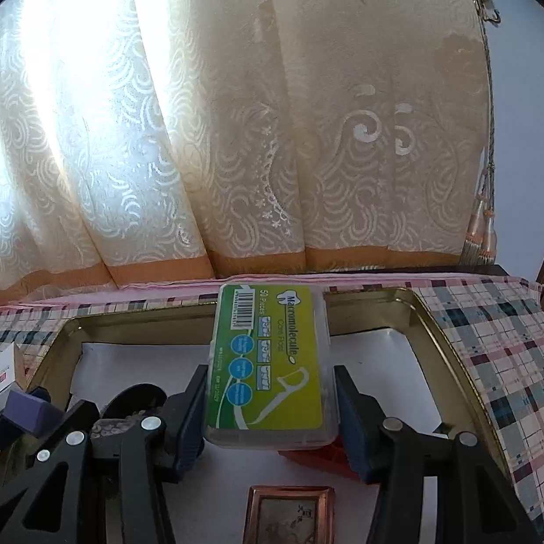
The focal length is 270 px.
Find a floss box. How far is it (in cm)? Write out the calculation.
Pixel: (271, 364)
Endpoints: (209, 361), (332, 369)
Span in pixels = √((332 - 209)² + (369 - 361)²) = 123 px
True span ≈ 5.0 cm
Depth = focal length × true span / span in pixels = 270 × 5.0 / 123 = 11.0 cm
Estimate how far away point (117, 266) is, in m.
0.296
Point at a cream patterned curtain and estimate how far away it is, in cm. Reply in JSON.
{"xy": [179, 153], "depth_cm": 21.6}
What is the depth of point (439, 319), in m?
0.222
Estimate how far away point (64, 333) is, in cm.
18.0
